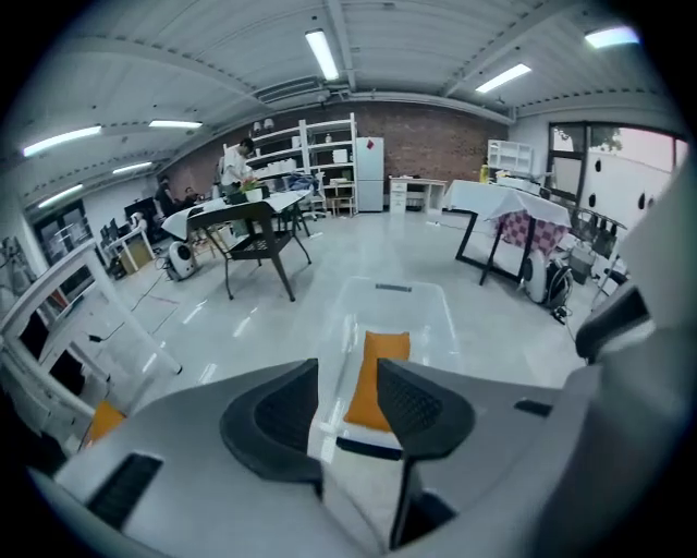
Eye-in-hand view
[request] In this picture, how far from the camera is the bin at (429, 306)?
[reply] It's 75 centimeters away.
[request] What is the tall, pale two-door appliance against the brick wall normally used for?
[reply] Keeping food and drinks cold
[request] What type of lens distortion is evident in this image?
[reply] Wide-angle fisheye distortion
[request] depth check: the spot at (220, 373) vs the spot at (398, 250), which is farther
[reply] That would be the spot at (398, 250).
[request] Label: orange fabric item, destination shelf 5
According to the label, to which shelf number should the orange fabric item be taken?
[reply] The orange fabric item should be taken to shelf 5.
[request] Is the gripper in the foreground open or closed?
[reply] Open
